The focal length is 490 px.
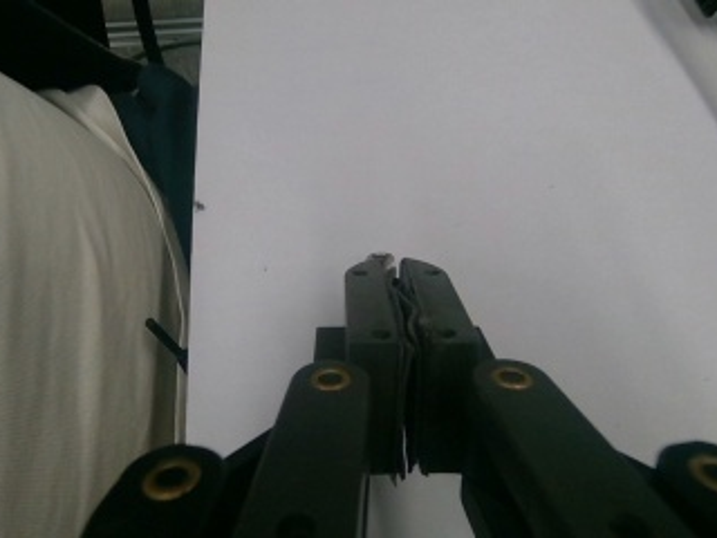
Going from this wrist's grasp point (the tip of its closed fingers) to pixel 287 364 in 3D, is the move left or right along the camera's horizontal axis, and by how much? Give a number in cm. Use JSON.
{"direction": "left", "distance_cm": 2.3}

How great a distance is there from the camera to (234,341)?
0.378 feet

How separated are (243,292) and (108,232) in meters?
0.066

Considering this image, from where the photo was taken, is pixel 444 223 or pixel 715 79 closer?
pixel 444 223

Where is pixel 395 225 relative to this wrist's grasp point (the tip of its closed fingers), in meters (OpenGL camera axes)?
(0.003, 0.020, -0.019)

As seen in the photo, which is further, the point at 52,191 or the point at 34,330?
the point at 52,191

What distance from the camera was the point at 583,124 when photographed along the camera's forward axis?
0.497 ft

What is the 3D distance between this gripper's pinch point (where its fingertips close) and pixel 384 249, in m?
0.021

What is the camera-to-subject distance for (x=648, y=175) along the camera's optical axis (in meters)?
0.142

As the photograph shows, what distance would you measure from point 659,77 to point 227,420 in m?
0.171

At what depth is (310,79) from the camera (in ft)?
0.518

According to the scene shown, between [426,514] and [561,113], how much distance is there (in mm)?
123

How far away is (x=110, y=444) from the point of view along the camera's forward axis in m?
0.133

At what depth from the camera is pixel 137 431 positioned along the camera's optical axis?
0.466 feet

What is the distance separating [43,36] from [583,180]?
0.268 m

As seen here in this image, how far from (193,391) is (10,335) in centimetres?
5.0

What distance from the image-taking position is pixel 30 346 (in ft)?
0.396

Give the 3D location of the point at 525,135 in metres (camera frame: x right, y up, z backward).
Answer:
(0.051, 0.041, -0.149)

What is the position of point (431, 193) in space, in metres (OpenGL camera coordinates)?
(0.020, 0.021, -0.137)

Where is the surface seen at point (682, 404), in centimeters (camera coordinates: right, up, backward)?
(7.4, -3.1, -11.1)

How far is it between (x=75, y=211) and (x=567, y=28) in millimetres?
178

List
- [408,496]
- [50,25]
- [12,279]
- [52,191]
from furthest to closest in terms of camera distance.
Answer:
[50,25]
[52,191]
[12,279]
[408,496]

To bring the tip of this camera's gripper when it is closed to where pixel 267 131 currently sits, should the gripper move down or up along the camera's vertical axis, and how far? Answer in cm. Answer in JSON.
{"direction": "up", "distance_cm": 5.0}

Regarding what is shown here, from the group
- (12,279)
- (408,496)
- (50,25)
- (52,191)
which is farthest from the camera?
(50,25)

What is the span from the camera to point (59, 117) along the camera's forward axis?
17.7cm

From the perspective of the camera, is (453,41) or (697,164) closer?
(697,164)

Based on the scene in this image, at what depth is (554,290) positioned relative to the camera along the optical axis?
0.406 feet
